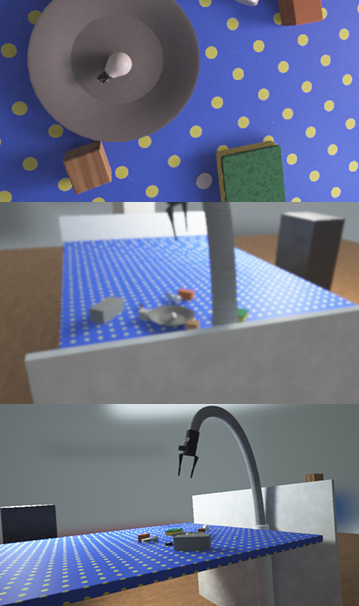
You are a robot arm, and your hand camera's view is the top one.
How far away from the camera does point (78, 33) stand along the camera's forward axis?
395mm

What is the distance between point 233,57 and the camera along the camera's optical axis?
0.435 metres

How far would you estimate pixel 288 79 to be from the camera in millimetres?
453

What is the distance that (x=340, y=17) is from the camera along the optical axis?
17.82 inches

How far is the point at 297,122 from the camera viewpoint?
1.525 ft

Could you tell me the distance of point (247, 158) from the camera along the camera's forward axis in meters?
0.432

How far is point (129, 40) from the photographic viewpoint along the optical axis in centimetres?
40.6

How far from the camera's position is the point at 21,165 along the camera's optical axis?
0.411 metres

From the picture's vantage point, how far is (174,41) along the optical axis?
408 mm

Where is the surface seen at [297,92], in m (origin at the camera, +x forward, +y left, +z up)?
(0.458, -0.148, 0.011)
